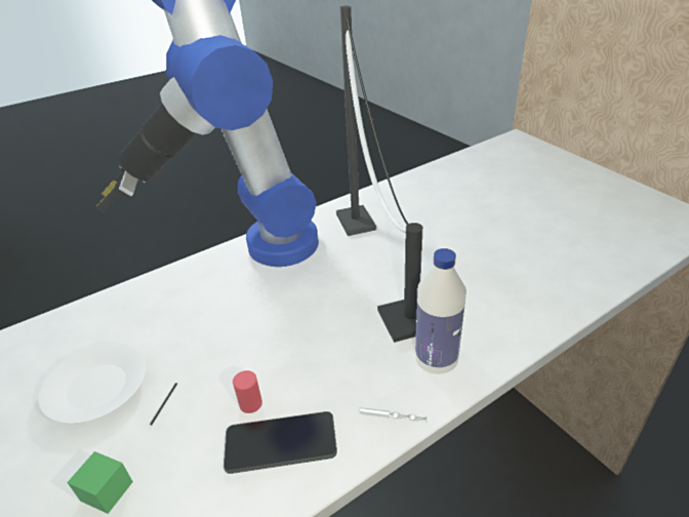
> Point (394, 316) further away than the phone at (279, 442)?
Yes
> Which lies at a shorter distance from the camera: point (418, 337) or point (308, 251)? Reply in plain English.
Looking at point (418, 337) and point (308, 251), what sits nearer the lens is point (418, 337).
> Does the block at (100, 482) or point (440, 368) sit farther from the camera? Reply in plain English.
As for the block at (100, 482) and point (440, 368), the farther away is point (440, 368).
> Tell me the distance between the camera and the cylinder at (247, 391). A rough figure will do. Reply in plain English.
The cylinder at (247, 391) sits 73 cm from the camera.
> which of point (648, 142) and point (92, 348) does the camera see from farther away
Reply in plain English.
Depth comparison of point (648, 142) and point (92, 348): the farther is point (648, 142).
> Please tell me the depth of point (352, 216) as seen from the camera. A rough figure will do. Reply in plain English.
The distance from the camera to point (352, 216) comes out to 111 cm.
